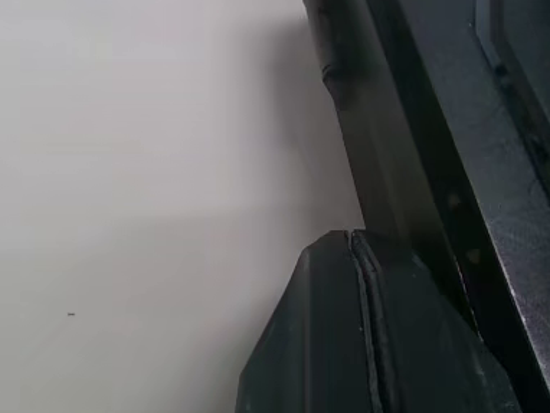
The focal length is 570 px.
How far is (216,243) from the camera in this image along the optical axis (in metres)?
0.104

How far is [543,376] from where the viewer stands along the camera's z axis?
69mm

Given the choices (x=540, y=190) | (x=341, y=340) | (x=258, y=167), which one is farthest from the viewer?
(x=258, y=167)

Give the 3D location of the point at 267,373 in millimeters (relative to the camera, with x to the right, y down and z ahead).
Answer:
(-1, 19, 64)

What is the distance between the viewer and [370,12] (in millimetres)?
111

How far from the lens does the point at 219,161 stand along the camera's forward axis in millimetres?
114

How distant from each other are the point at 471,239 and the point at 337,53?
5.5cm

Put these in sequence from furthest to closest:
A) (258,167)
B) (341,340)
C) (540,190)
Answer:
1. (258,167)
2. (540,190)
3. (341,340)

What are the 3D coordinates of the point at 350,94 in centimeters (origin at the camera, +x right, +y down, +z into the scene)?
(1.5, -2.3, 11.5)

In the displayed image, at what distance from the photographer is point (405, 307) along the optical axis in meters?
0.069

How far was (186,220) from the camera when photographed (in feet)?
0.345

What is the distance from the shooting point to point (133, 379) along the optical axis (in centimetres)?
8.8

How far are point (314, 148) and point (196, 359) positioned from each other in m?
0.052

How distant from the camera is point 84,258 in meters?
0.098

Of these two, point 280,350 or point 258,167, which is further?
point 258,167

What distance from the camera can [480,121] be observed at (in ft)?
0.305

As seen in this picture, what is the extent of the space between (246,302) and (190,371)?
15 mm

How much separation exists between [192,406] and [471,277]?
0.045 m

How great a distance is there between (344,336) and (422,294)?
0.57 inches

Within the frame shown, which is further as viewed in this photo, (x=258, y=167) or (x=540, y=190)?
(x=258, y=167)

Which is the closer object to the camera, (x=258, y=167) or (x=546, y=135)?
(x=546, y=135)

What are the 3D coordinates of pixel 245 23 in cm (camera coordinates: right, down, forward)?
(-0.7, -4.4, 13.8)

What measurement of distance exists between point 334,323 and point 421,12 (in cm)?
7.0
